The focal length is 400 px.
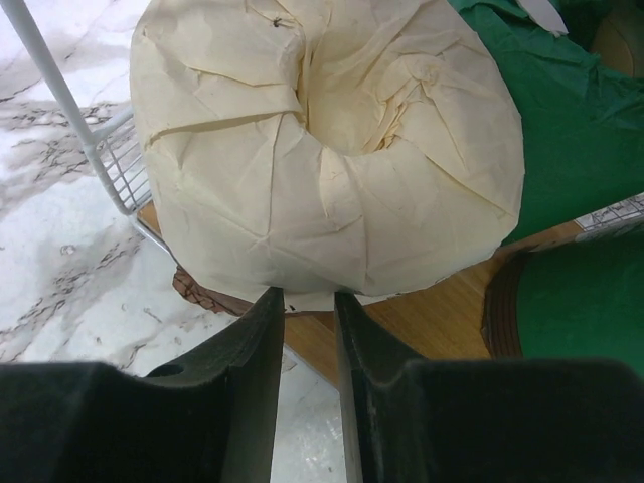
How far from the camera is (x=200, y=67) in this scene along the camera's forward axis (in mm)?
107

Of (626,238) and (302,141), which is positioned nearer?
(302,141)

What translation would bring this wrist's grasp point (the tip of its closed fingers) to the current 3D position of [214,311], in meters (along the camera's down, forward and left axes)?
(0.015, 0.054, 0.050)

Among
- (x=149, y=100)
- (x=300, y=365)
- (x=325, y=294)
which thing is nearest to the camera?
(x=149, y=100)

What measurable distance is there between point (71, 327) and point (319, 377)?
0.124 metres

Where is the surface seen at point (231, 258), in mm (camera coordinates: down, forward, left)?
(4, 123, 29)

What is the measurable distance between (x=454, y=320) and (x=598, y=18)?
155 mm

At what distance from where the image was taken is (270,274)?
123 mm

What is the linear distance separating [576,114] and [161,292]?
194 mm

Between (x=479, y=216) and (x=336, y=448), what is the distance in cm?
14.6

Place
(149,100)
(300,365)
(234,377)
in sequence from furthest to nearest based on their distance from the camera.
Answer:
(300,365) > (149,100) > (234,377)

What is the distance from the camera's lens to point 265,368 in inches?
3.99

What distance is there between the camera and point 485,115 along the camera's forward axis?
131mm

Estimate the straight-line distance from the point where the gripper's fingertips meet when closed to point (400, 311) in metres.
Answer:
0.087

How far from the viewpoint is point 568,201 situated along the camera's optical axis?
0.508ft

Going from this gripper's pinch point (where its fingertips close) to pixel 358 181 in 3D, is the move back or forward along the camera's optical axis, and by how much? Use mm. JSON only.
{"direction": "back", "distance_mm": 31}

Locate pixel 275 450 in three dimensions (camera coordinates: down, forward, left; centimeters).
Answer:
(10.3, 19.6, 2.5)

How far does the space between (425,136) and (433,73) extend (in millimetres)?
23

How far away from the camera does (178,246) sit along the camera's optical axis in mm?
135

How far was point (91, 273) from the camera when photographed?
0.632ft

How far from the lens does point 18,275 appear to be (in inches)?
7.24

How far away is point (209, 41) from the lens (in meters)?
0.109

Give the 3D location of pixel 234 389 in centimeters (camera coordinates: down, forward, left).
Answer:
(2.6, 7.0, 1.6)

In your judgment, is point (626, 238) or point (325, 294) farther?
point (626, 238)

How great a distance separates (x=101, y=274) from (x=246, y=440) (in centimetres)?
15.2

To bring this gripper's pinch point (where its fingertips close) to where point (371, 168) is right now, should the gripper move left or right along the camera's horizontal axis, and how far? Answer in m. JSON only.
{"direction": "right", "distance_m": 0.020}

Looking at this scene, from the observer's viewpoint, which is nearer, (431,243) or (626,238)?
(431,243)
